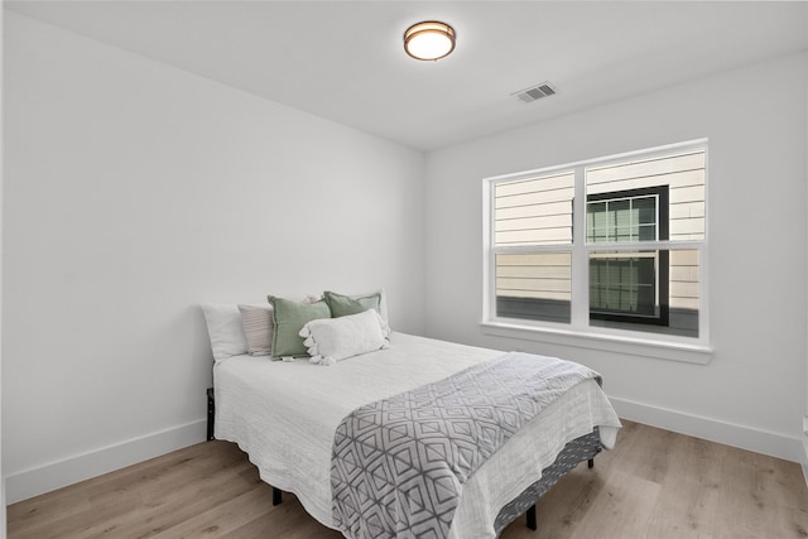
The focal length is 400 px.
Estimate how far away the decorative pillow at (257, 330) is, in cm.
271.5
